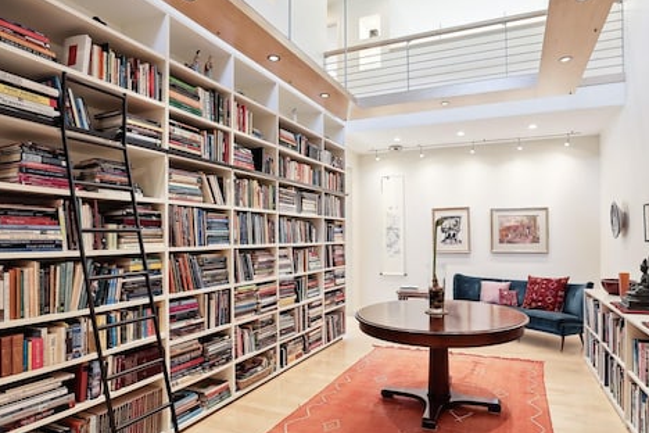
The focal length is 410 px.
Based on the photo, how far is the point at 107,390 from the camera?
1951 mm

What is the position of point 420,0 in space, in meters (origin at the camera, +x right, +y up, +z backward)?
(1.55, 3.38, -6.61)

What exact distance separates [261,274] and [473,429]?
212 centimetres

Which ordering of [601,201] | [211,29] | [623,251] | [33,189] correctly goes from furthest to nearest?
1. [601,201]
2. [623,251]
3. [211,29]
4. [33,189]

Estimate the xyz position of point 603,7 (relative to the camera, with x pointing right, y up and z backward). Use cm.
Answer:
(181, 134, -261)

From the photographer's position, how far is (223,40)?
3.24 meters

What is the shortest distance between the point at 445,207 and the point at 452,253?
0.74 m

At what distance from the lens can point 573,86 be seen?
3.98 metres

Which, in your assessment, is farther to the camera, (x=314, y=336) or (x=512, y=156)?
(x=512, y=156)

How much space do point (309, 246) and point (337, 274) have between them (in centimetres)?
71

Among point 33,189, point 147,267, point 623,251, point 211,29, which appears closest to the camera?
point 33,189

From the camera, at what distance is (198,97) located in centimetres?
312

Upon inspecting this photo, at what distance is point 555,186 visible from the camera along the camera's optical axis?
5.75 m

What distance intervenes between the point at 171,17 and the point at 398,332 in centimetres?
253

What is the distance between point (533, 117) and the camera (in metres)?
4.81

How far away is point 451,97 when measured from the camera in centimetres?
448

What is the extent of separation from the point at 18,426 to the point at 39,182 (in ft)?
3.74

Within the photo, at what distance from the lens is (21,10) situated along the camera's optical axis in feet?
7.43

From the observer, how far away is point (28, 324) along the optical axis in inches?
78.3

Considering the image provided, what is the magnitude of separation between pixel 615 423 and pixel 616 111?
3.48 meters

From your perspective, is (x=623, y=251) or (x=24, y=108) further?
(x=623, y=251)

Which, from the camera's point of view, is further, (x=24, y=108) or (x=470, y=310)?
(x=470, y=310)

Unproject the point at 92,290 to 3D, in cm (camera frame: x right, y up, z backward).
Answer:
(-122, -40, -223)
